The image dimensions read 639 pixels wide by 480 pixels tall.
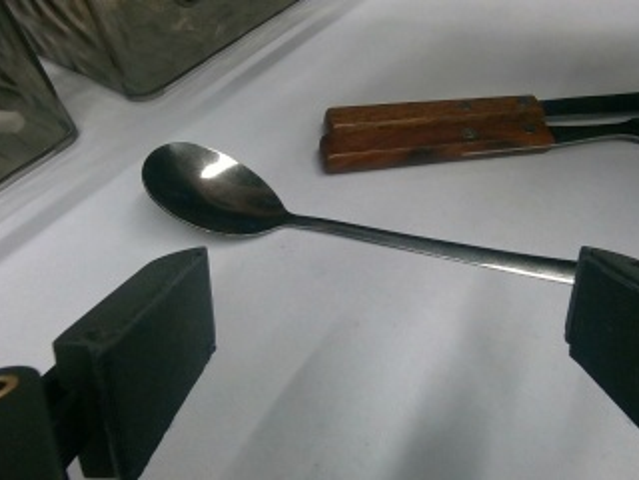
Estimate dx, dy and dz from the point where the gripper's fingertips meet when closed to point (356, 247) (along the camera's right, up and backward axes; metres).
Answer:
(-0.004, 0.005, -0.044)

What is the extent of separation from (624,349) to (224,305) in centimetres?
11.1

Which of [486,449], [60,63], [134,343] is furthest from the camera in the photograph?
[60,63]

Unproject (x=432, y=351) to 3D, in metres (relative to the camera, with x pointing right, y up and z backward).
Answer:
(0.035, -0.034, -0.132)

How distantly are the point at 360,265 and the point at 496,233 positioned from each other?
54 millimetres

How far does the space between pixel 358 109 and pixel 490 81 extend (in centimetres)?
8.2

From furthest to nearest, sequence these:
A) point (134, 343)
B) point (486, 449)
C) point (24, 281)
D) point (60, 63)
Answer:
point (60, 63), point (24, 281), point (486, 449), point (134, 343)

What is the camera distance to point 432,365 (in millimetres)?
130

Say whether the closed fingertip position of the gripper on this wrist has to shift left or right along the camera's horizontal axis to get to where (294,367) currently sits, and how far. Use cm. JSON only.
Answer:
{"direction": "left", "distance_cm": 2.5}

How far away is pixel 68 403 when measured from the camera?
59mm

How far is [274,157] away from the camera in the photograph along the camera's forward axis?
7.33 inches

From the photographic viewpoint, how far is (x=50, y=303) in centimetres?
14.7

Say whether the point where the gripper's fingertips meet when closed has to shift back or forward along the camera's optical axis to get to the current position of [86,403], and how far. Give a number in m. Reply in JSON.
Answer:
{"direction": "back", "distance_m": 0.051}

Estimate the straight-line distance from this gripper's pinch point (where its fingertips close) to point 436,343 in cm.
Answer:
3.8

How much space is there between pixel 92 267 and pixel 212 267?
0.041 m

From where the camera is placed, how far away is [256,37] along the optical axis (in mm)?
245

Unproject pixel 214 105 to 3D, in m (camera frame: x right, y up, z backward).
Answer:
(-0.049, 0.064, -0.209)

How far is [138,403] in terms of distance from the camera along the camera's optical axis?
68 millimetres

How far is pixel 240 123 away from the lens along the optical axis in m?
0.200

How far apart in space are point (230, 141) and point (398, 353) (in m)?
0.117

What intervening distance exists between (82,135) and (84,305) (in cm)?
8.9

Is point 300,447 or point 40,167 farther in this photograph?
point 40,167

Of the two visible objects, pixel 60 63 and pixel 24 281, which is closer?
pixel 24 281

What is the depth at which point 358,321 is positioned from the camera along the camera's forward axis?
13.9cm

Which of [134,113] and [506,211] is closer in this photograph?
[506,211]

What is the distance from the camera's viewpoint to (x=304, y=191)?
0.174 meters

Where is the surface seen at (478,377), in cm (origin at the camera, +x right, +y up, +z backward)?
(4.8, -4.1, -12.7)
